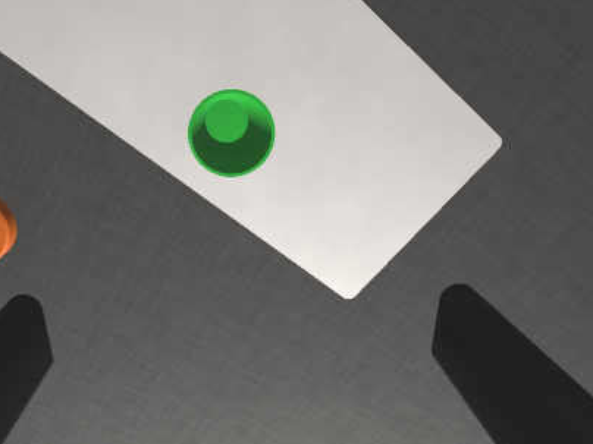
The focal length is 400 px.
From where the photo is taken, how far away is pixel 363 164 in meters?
0.484

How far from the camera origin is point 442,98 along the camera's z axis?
1.560 ft

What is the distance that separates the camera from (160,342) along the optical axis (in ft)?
1.684

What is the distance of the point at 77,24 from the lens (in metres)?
0.366

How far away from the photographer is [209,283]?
49.8cm

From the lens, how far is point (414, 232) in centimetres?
53.0

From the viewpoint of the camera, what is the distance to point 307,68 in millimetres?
431

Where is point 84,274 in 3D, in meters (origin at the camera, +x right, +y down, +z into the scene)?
(-0.260, 0.065, 0.459)

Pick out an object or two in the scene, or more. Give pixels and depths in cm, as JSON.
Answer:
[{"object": "cup", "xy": [231, 132], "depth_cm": 43.3}]

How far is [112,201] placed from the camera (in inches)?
17.14

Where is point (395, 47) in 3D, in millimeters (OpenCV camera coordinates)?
(101, -185, 444)

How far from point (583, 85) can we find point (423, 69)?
0.614ft
